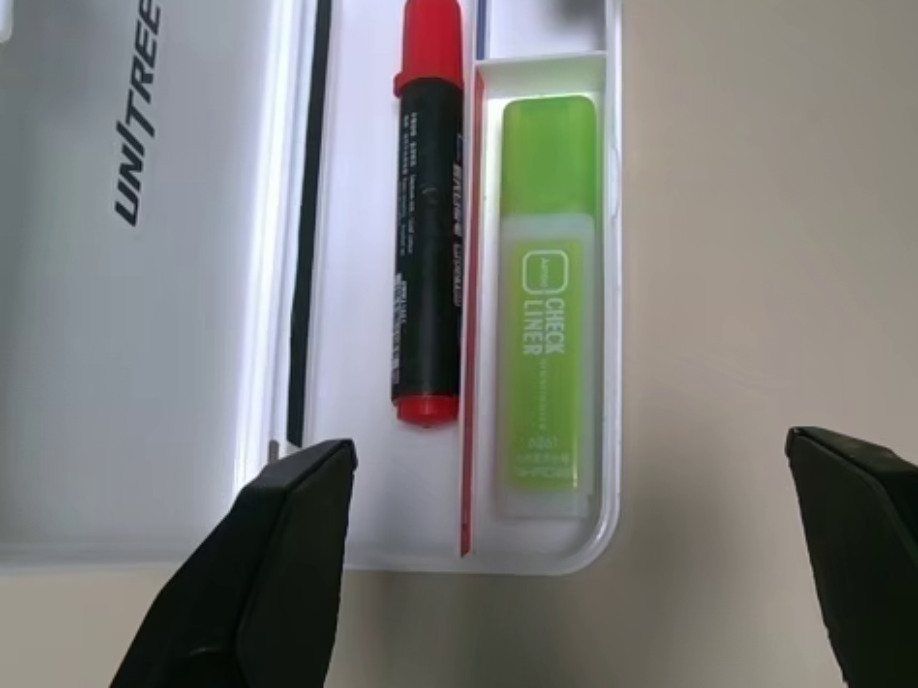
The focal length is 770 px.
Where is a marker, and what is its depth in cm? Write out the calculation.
Location: (430, 80)
Endpoints: (398, 205), (462, 205)
Size in the image = 462 - 398 = 64 px
Real size: about 1.7 cm
Distance = focal length * real size / size in the image = 770 * 1.7 / 64 = 20.5 cm
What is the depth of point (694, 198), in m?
0.206
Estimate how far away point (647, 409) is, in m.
0.196
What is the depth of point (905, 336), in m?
0.190
